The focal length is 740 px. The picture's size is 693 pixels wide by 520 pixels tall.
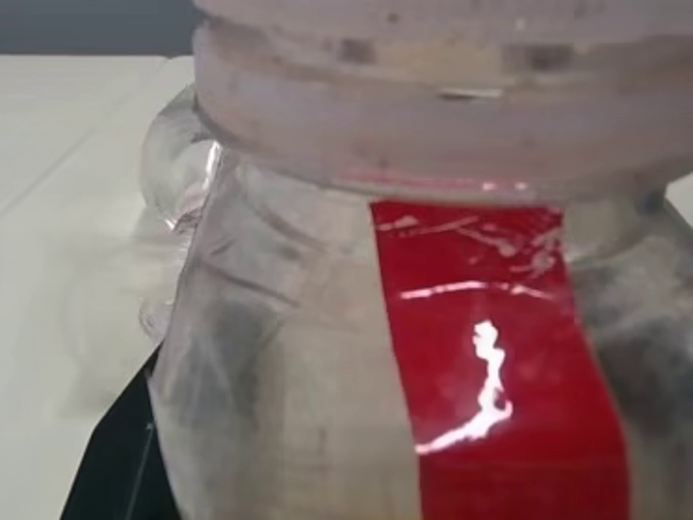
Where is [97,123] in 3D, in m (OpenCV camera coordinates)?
(-0.172, -0.095, 0.504)

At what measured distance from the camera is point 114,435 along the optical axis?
2.76 inches

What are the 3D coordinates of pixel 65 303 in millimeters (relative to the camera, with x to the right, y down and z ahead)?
(-122, 19, 323)

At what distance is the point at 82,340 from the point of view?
0.301 m

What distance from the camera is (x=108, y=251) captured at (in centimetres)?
35.8

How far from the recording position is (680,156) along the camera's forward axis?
0.214 ft

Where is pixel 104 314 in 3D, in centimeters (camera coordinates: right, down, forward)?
(-10.2, 2.3, 31.5)

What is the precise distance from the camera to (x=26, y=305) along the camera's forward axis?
32.4 centimetres

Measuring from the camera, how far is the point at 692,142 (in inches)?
2.57

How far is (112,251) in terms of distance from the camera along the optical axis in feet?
1.173

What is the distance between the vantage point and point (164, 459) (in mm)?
65

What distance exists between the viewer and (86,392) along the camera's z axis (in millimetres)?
277
